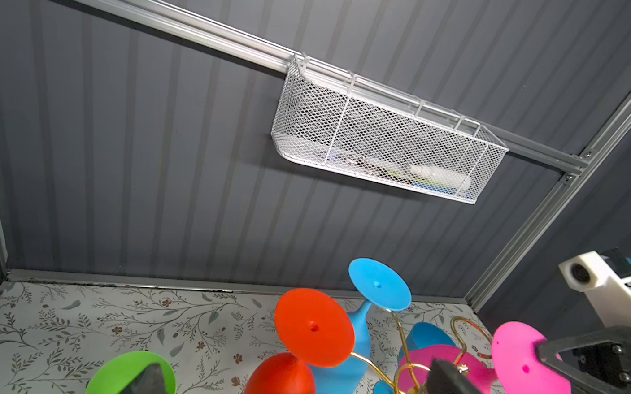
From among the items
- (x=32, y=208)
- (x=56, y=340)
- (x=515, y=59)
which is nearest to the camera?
(x=56, y=340)

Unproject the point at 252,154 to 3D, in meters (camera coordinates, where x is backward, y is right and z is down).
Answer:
(-0.551, -0.117, -0.073)

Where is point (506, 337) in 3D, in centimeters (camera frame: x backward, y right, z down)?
(-29.1, 17.8, 12.3)

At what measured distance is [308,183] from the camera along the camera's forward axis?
0.616 metres

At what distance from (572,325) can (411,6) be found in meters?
0.784

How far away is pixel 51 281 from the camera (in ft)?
1.708

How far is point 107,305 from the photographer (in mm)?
520

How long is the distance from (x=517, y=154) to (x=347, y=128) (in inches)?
20.05

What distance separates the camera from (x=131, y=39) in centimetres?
41.4

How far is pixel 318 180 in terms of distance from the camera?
0.619 meters

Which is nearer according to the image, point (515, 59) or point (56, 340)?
point (56, 340)

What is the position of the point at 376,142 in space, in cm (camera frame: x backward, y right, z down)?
(-45.8, 9.0, -7.5)

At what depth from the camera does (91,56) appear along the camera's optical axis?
410 millimetres

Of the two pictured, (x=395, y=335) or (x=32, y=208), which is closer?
(x=32, y=208)

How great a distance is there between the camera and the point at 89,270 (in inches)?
22.80

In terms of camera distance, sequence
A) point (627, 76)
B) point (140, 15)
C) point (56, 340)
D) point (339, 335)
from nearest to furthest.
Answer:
point (339, 335) < point (140, 15) < point (56, 340) < point (627, 76)

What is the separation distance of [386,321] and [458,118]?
1.532ft

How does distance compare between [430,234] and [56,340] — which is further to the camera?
[430,234]

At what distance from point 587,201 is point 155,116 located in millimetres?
977

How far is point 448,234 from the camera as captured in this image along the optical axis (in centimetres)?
81.6

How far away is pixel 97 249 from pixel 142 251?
0.079m

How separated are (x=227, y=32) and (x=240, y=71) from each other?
0.057m

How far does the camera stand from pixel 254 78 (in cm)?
48.5
